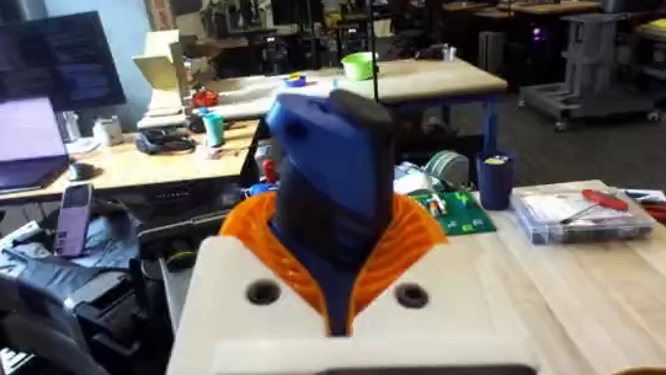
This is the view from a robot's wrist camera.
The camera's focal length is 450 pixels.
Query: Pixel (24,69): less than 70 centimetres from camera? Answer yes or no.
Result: No.
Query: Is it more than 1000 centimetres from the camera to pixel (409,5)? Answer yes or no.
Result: No.
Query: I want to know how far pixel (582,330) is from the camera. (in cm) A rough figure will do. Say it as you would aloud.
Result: Fifty-eight centimetres.
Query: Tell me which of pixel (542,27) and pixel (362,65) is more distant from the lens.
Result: Pixel (542,27).
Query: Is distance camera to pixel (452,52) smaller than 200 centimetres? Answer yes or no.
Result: No.
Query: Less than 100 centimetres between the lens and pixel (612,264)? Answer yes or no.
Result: Yes.
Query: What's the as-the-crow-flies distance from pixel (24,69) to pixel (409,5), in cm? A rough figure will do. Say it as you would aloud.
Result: Four hundred sixty-seven centimetres.
